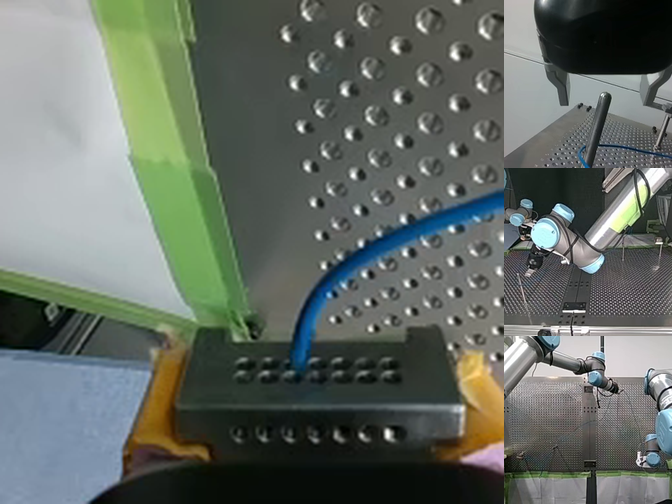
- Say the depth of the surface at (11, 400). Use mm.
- 518 mm
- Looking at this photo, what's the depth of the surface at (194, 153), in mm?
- 343 mm
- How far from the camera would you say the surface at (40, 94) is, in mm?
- 363 mm
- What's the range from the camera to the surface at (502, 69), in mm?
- 251 mm
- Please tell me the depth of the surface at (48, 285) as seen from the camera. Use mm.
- 505 mm
